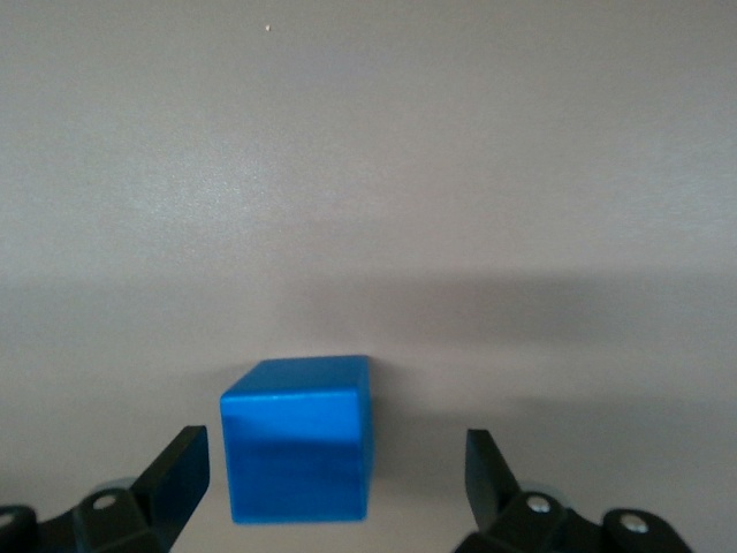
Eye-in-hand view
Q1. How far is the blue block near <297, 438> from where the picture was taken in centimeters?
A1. The camera is 15.6 centimetres from the blue block near <297, 438>.

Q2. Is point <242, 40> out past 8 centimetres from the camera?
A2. yes

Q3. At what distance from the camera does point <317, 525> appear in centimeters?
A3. Its depth is about 21.2 centimetres.

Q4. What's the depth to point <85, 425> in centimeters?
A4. It's 21.7 centimetres away.

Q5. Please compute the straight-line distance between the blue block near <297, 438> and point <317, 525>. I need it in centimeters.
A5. The distance is about 8.4 centimetres.

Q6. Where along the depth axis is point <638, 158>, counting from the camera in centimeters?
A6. Its depth is about 19.2 centimetres.

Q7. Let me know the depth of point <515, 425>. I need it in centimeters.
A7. It's 20.3 centimetres away.

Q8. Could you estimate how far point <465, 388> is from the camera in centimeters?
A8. 20.3 centimetres, roughly.

